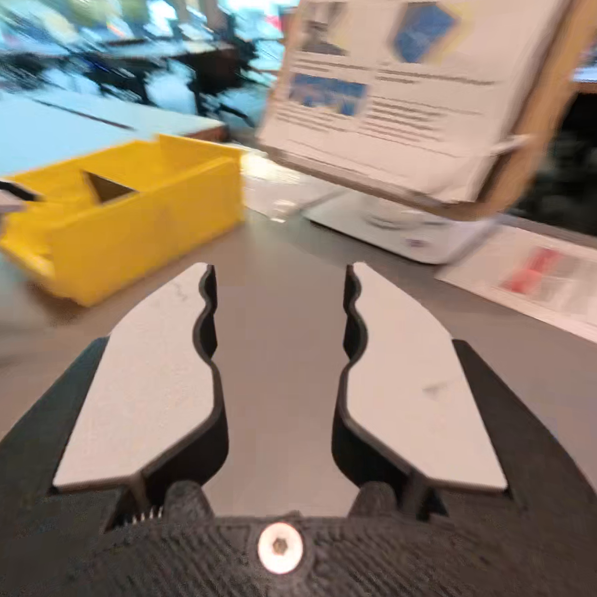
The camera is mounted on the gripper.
### Range to the point at <434, 163>? Report lengths in millimeters.
about 353 millimeters

### More than 40 millimeters between the camera and the point at <72, 395>? Reply YES or NO.
YES

### i need the depth for the point at <528, 130>
Report lengths in millimeters.
about 313 millimeters

